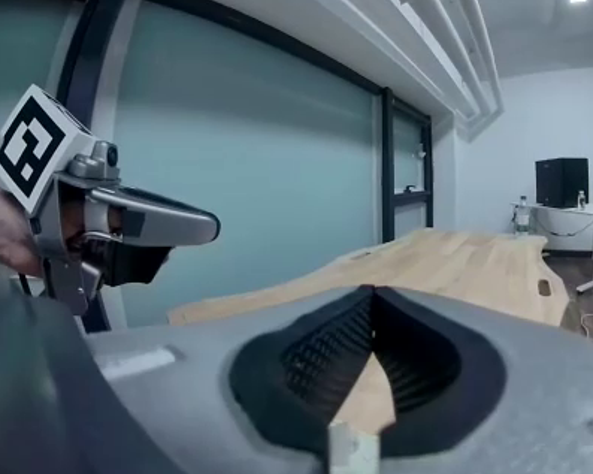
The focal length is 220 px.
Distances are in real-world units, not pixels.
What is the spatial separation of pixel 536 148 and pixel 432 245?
260.7cm

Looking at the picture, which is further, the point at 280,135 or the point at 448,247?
the point at 280,135

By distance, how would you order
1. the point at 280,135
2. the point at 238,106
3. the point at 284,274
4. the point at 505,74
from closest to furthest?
the point at 238,106 < the point at 280,135 < the point at 284,274 < the point at 505,74

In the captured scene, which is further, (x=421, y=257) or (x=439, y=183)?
(x=439, y=183)

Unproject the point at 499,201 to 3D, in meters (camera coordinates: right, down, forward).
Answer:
(2.626, -0.336, 2.176)

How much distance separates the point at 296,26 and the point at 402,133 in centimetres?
141.2

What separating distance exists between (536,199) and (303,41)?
264.7 cm

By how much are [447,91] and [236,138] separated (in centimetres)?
214.1

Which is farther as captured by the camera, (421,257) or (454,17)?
(454,17)

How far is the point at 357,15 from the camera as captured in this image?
0.737m

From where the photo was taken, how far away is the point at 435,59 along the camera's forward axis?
1.132 m

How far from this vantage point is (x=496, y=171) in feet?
6.978

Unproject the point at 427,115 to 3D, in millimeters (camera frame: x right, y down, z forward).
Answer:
(1364, -1271, 1890)

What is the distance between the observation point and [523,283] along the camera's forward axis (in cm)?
46.6

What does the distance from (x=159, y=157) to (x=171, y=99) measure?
22.4 centimetres

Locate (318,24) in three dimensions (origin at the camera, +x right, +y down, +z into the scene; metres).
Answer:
(0.033, -0.948, 0.757)

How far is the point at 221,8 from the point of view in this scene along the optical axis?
0.667 metres

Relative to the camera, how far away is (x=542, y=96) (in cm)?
135.1

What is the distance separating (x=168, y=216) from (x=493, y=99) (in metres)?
3.433

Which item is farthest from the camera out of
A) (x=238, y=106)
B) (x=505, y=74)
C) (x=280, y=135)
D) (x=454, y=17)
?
(x=505, y=74)

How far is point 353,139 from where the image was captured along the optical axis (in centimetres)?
138.8

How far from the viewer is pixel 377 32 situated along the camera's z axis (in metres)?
0.843

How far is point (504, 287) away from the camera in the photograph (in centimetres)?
48.2
